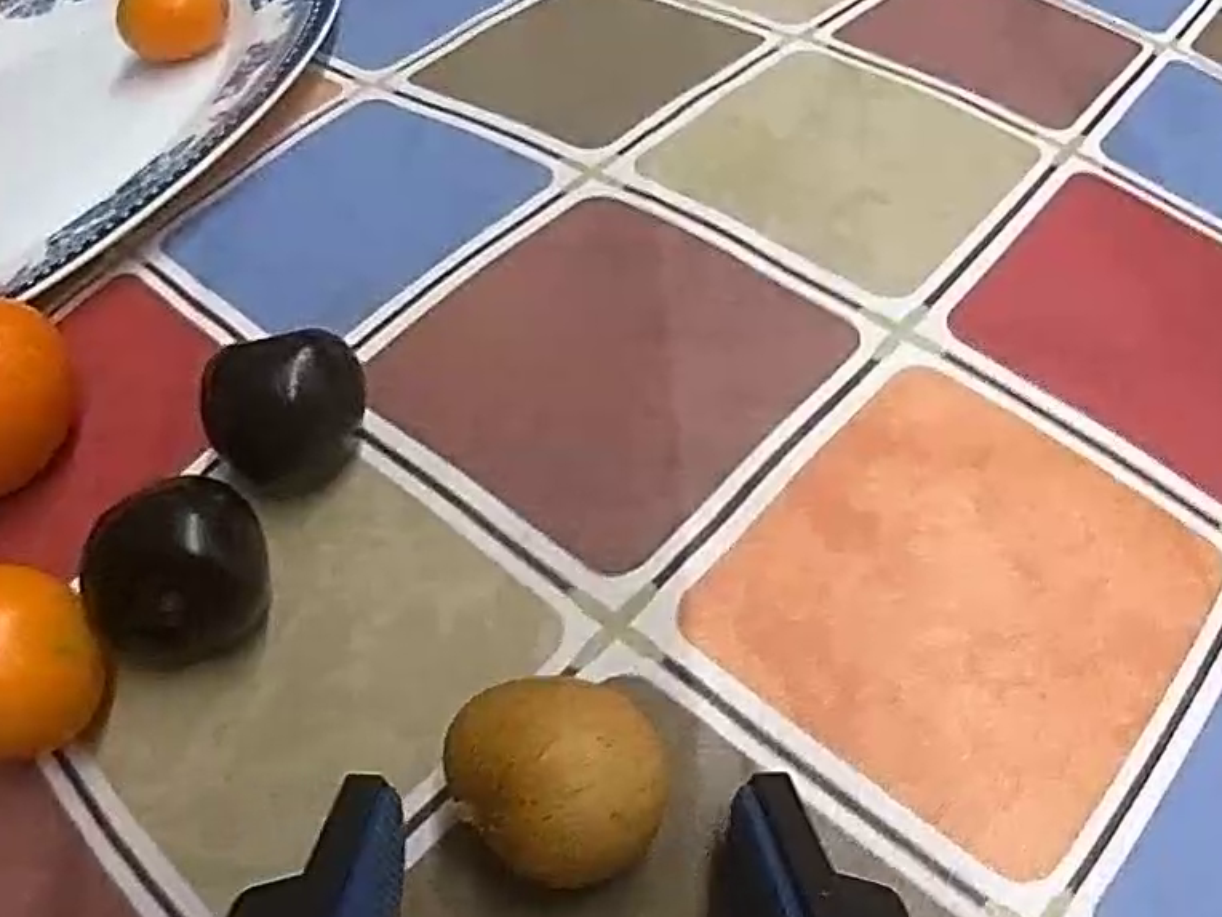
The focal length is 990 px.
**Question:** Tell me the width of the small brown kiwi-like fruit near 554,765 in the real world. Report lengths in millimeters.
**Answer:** Around 25 millimeters, I'd say.

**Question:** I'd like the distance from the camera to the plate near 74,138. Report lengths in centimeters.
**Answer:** Around 24.1 centimeters.

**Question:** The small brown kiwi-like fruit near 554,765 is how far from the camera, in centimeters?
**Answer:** 11.0 centimeters from the camera.

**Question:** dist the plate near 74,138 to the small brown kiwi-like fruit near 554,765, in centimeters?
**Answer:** 23.7 centimeters or so.

